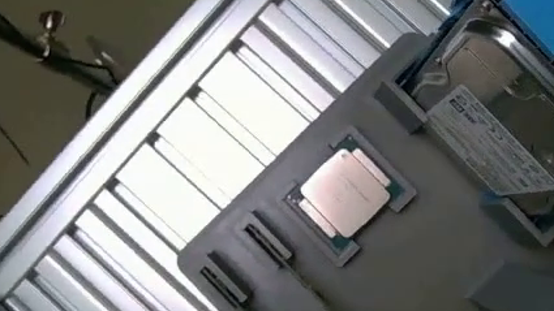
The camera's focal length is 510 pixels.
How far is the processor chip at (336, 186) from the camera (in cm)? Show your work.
True size ≈ 4.2 cm
Endpoints: (319, 169), (370, 219)
Apparent size = sqrt((370 - 319)^2 + (219 - 169)^2) = 71 px
Depth = focal length * true size / apparent size = 510 * 4.2 / 71 = 30.2 cm
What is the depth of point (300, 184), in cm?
30.9
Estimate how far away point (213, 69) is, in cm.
32.7
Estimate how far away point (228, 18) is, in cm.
32.7
